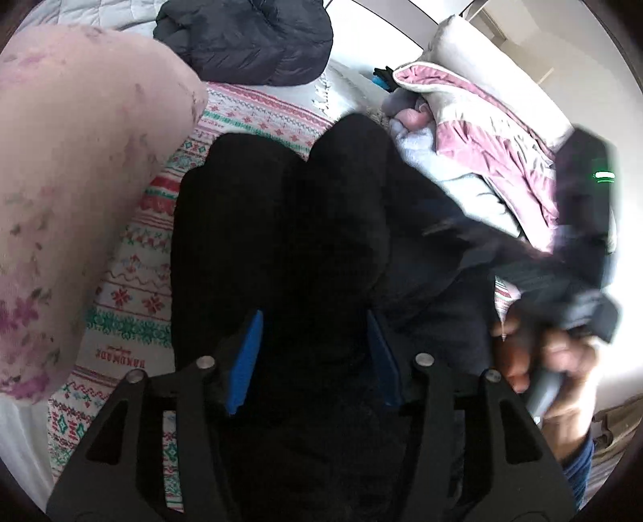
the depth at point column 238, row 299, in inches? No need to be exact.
5 in
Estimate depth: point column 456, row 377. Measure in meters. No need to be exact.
0.07 m
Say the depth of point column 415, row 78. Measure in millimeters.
379 mm
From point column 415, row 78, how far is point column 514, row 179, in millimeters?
312 mm
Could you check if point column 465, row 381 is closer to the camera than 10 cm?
Yes
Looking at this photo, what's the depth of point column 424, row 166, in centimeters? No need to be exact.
45 cm
